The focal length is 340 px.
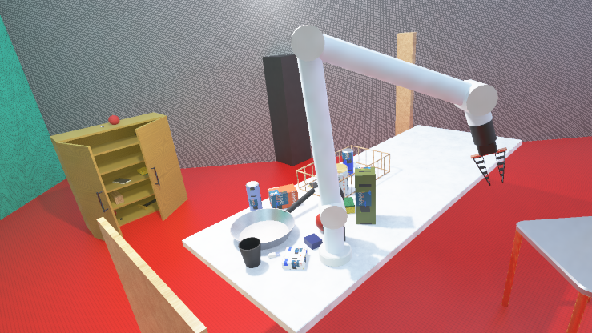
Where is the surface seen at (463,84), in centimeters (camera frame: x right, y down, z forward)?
(43.1, -21.0, 87.5)

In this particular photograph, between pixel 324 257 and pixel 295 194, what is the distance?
0.417m

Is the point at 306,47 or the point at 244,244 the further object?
the point at 244,244

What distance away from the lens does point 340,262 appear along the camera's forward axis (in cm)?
104.5

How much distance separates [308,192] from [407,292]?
0.841m

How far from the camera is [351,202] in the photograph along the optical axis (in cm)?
134.8

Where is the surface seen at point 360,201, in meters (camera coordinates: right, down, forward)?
(0.232, 0.127, 1.226)

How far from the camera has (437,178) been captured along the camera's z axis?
1549 millimetres

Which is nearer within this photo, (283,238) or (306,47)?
(306,47)

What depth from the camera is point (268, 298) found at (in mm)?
959

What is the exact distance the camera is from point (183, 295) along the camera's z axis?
1.903m

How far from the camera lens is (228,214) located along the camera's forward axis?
2.712 m

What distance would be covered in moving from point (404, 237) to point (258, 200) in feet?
1.920

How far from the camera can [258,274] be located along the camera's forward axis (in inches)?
41.62

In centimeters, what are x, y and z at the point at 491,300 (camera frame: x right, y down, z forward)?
(96.5, 66.4, 163.9)

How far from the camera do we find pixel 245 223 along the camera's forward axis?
1322mm

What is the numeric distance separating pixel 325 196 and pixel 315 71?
1.152ft

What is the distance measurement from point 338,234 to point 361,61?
19.97 inches

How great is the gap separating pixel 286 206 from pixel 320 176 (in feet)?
1.632

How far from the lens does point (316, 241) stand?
3.781ft
